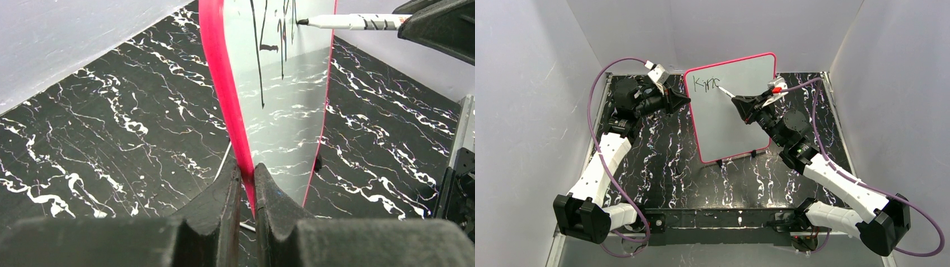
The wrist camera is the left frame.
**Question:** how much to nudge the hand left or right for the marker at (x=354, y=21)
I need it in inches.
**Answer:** Roughly 2.6 inches to the right for the marker at (x=354, y=21).

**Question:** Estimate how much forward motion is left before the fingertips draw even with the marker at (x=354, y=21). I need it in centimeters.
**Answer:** 8.6 centimeters from the fingertips.

